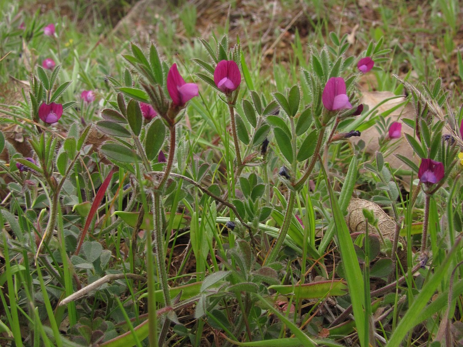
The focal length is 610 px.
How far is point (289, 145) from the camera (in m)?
0.251
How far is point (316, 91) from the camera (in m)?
0.233
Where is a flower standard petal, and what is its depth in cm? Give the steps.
Pixel: (174, 84)
Edges: (173, 64), (176, 105)
Apparent span = √((176 − 173)² + (105 − 64)²) = 41 px
Actual span ≈ 1.4 cm
Distance = focal length × actual span / apparent span = 610 × 1.4 / 41 = 20.8 cm
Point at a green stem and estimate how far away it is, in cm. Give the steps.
Pixel: (160, 245)
Edges: (155, 192), (166, 305)
Apparent span = √((166 − 155)² + (305 − 192)²) = 114 px
Actual span ≈ 4.3 cm
Distance = focal length × actual span / apparent span = 610 × 4.3 / 114 = 23.0 cm
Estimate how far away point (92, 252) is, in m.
0.262
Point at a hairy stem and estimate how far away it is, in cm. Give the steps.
Pixel: (283, 228)
Edges: (271, 262), (295, 191)
Apparent span = √((295 − 271)² + (262 − 191)²) = 75 px
Actual span ≈ 3.1 cm
Distance = focal length × actual span / apparent span = 610 × 3.1 / 75 = 25.2 cm
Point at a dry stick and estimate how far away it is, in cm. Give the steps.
Pixel: (375, 294)
Edges: (329, 324), (420, 265)
Apparent span = √((420 − 329)² + (324 − 265)²) = 108 px
Actual span ≈ 4.5 cm
Distance = focal length × actual span / apparent span = 610 × 4.5 / 108 = 25.4 cm
